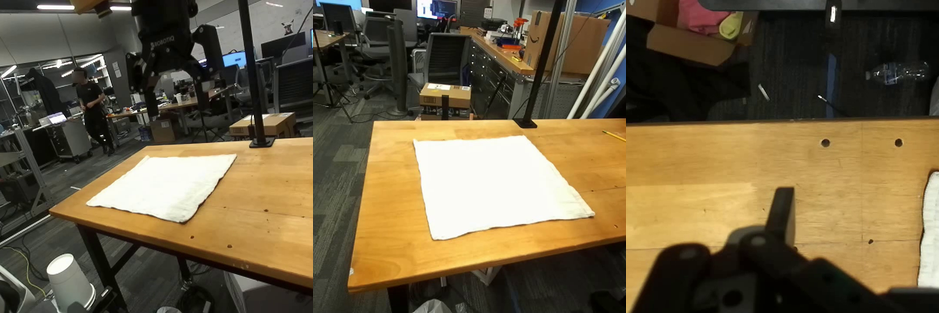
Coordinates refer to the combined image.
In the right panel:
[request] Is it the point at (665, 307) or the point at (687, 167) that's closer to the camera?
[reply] the point at (665, 307)
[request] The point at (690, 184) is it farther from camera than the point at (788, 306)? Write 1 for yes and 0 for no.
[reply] 1
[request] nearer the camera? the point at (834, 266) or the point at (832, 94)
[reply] the point at (834, 266)
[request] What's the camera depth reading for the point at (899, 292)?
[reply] 9.5 centimetres
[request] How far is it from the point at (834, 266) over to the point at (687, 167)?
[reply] 39.4 centimetres
